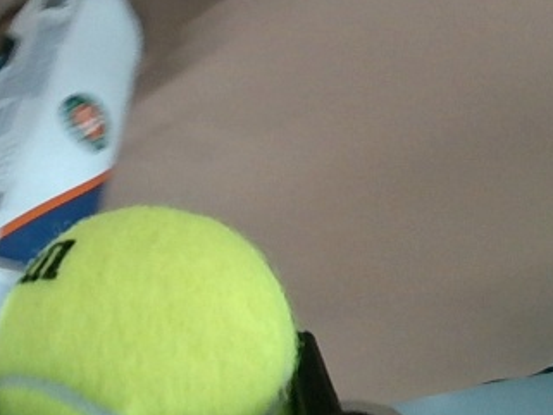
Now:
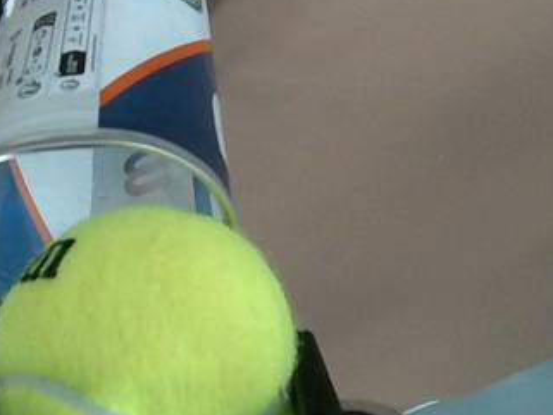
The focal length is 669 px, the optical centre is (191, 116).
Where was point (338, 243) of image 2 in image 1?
hidden
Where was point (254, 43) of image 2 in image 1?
[201, 108]
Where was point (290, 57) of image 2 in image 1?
[230, 122]
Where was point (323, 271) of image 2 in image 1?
hidden
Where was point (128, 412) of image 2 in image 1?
moved
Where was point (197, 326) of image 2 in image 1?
moved
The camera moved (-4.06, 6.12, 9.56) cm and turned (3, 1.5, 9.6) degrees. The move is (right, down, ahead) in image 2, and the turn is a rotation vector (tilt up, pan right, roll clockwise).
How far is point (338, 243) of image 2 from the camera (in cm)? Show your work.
In image 1: hidden, so can't triangulate
Depth by eye ≈ 53.4 cm
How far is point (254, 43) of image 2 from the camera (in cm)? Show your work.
In image 1: (201, 108)
Lens distortion: small
Corrected for the turn = (201, 108) rotated by (-3, -1.5, -9.6) degrees = (185, 143)
Shift in y = 143 - 43 = 100 px
Pixels from centre = 143 - 116 = 27 px
Depth = (focal length · move down - pixels from centre · move ahead) / shift = (669 · 6.12 - 27 · 9.56) / 100 = (4094.28 - 258.12) / 100 = 3836.16 / 100 = 38.4 cm
